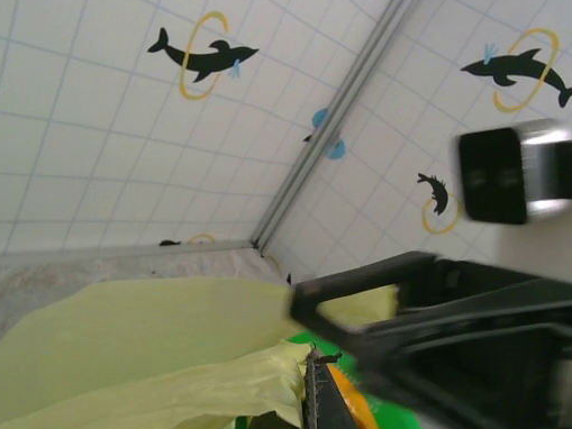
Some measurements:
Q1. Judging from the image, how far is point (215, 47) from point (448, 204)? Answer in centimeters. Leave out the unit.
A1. 47.5

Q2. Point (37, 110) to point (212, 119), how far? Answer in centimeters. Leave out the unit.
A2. 26.2

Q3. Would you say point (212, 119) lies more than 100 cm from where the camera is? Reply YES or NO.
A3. NO.

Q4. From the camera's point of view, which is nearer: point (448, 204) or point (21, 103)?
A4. point (21, 103)

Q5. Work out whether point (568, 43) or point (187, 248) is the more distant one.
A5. point (187, 248)

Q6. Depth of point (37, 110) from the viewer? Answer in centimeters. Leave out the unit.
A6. 52.8

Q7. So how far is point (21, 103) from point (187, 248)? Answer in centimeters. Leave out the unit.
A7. 40.1

